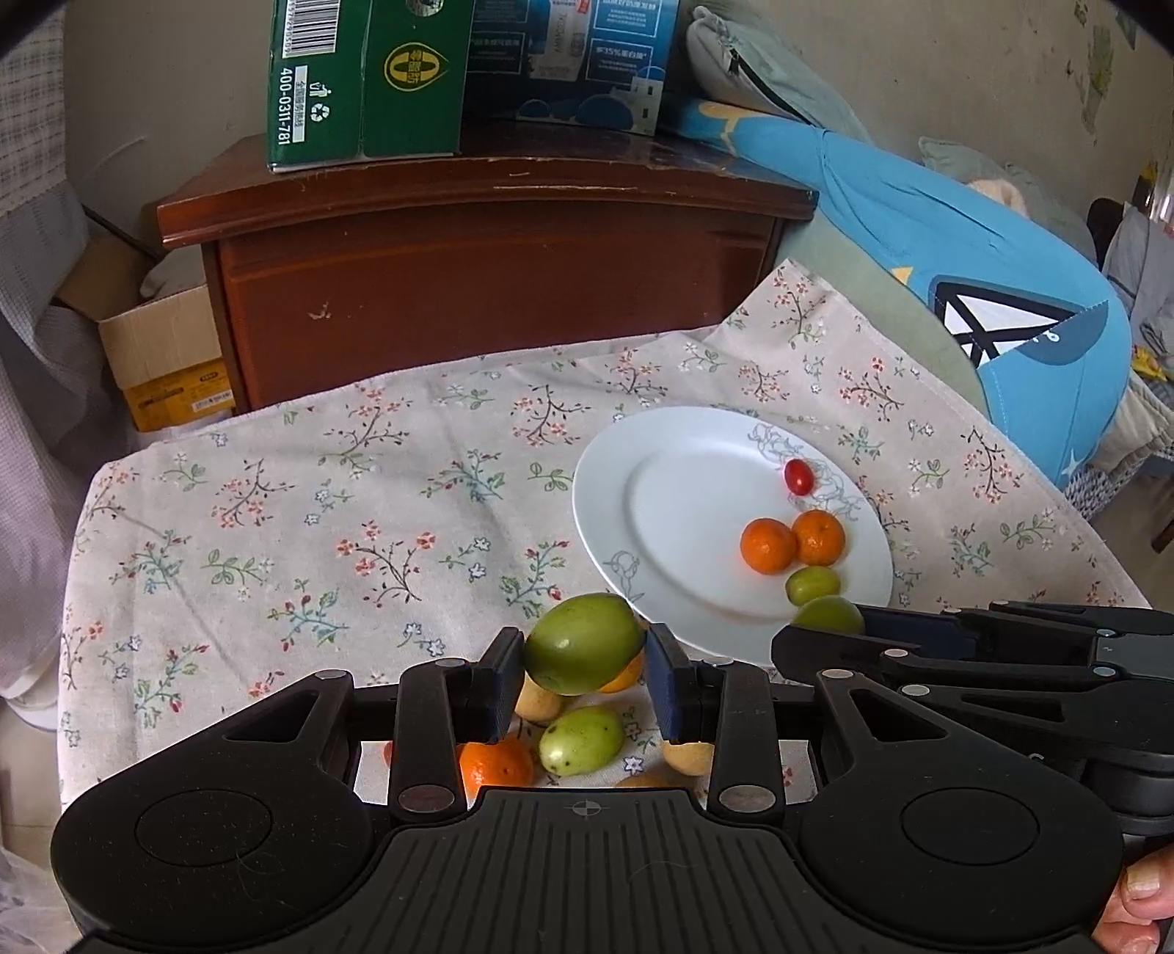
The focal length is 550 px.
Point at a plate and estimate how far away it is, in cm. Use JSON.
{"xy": [666, 492], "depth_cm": 33.6}
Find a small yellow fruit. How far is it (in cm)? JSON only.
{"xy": [690, 756], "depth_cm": 20.6}
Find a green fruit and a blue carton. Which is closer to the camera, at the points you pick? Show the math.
Green fruit: pixel (588, 637), depth ≈ 14.3 cm
Blue carton: pixel (548, 61), depth ≈ 42.6 cm
Compare the depths: 14.3 < 42.6
Closer: green fruit
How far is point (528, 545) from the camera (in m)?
0.299
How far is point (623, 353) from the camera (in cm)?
44.7
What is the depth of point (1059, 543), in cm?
28.1
